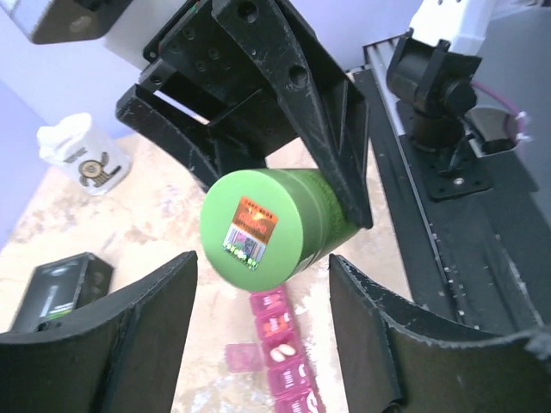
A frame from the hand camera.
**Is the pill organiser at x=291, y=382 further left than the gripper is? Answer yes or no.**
No

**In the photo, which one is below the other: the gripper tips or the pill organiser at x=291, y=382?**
The pill organiser at x=291, y=382

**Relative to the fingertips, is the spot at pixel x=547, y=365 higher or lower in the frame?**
Lower

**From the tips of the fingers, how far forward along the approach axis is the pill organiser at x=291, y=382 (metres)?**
Approximately 0.008 m

